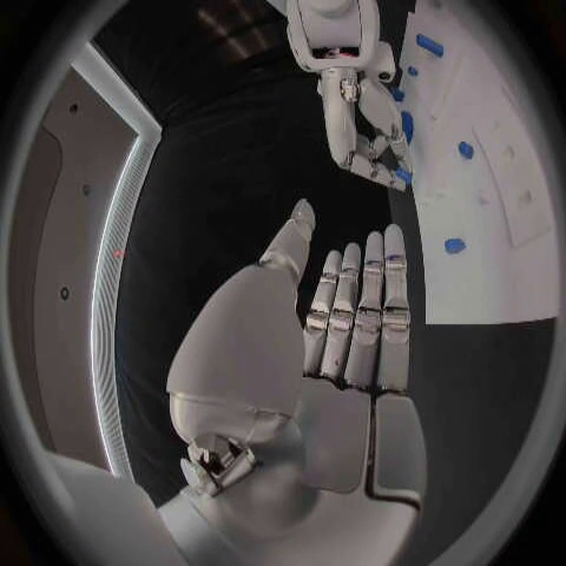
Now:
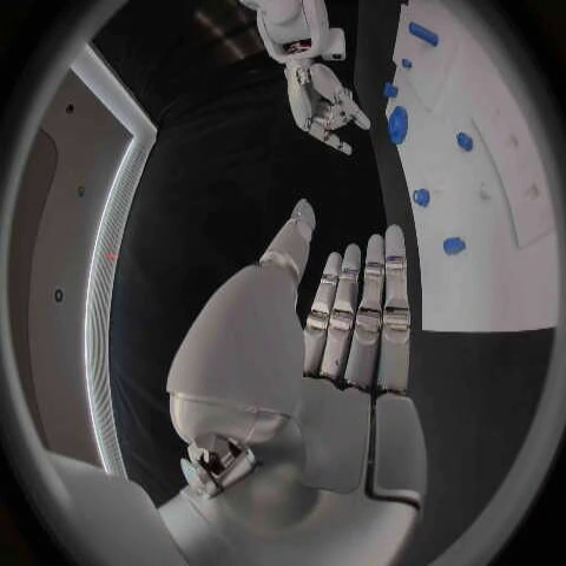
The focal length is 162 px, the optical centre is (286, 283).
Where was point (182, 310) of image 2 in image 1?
[188, 307]
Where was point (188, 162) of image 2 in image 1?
[192, 160]
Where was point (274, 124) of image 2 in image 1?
[278, 123]
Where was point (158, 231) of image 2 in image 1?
[164, 229]
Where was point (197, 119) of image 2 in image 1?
[201, 118]
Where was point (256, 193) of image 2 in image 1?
[262, 192]
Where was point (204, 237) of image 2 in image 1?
[210, 235]
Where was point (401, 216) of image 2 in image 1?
[405, 216]
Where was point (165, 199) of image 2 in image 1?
[170, 198]
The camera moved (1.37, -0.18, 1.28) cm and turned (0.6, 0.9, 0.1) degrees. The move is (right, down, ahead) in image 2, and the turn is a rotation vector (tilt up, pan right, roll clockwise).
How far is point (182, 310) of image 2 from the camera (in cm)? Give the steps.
In image 1: (188, 307)
Lens distortion: too large to triangulate
Estimated depth: about 61.3 cm
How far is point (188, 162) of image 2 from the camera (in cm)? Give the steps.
In image 1: (192, 160)
Lens distortion: too large to triangulate
Estimated depth: about 84.2 cm
